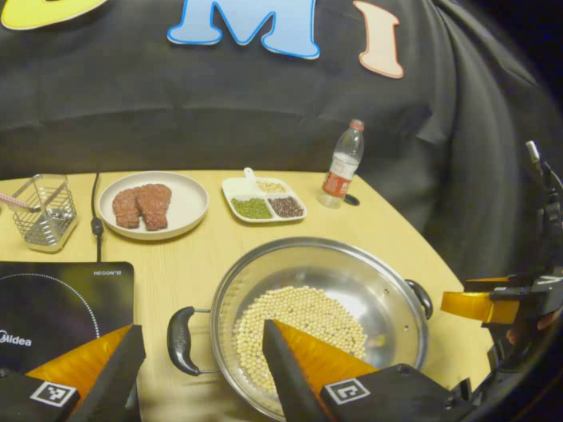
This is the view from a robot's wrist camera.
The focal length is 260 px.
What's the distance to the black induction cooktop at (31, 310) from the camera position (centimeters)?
15.3 cm
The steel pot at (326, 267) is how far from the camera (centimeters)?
34.9 cm
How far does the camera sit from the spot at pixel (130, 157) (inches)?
20.2 in
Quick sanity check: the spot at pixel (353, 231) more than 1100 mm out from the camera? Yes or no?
No
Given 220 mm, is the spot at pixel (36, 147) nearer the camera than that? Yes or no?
No
